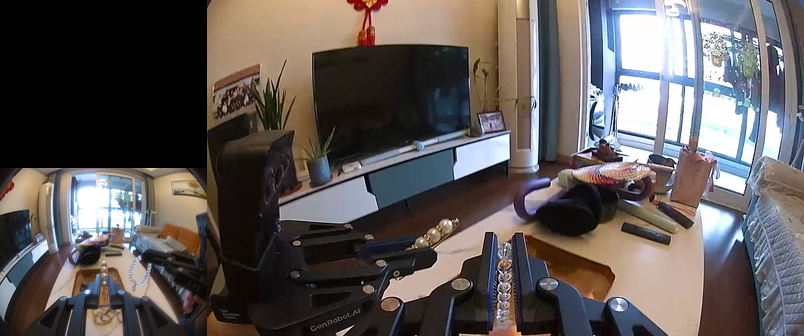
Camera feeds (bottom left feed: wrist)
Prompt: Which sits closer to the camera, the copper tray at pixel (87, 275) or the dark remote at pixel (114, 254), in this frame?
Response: Going with the copper tray.

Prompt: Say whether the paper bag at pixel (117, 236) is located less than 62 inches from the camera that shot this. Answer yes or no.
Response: yes

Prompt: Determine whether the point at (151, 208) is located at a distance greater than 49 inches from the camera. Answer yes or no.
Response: yes

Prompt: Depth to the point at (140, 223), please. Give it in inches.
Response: Approximately 85.2 inches.

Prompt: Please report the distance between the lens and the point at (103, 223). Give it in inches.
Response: It's roughly 104.6 inches from the lens.

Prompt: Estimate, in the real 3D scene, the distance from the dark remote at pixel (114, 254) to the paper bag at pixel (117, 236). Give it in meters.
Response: Straight line: 0.323 meters.

